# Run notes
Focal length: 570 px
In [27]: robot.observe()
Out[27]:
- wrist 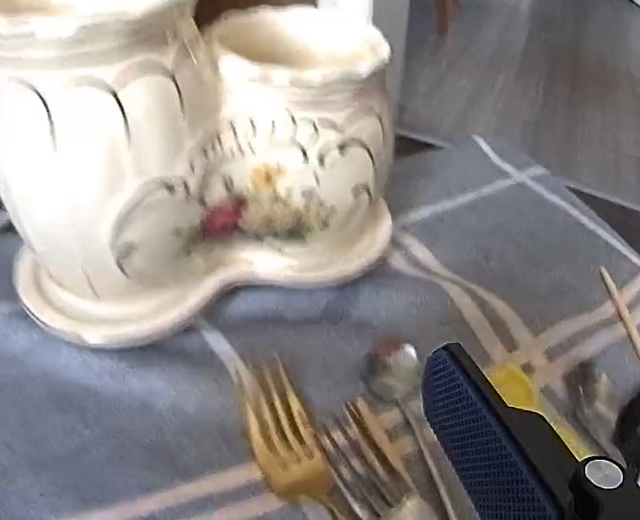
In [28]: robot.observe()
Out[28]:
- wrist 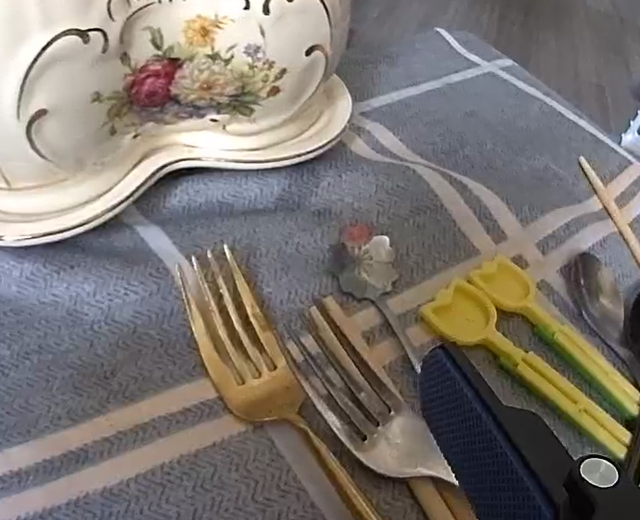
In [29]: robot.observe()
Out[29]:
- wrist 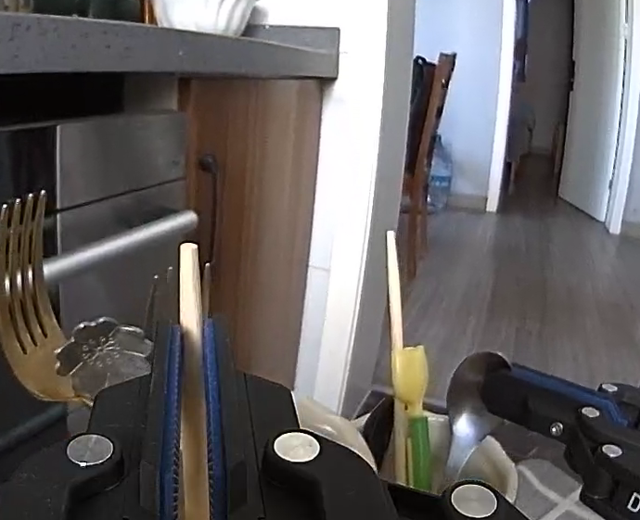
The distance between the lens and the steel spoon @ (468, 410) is 9 in.
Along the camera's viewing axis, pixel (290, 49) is 30 in out.
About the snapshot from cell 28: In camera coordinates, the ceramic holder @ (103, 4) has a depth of 5 in.
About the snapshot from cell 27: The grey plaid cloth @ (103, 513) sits 7 in from the camera.
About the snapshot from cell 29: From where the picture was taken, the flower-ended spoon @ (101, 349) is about 5 in away.
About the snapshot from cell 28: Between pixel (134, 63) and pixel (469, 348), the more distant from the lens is pixel (469, 348).
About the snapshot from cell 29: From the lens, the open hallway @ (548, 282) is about 92 in away.
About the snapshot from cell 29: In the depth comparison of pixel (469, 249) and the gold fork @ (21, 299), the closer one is the gold fork @ (21, 299).
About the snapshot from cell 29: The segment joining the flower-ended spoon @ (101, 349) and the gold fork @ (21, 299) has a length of 1 in.
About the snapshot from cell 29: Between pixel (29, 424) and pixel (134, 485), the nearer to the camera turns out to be pixel (134, 485).
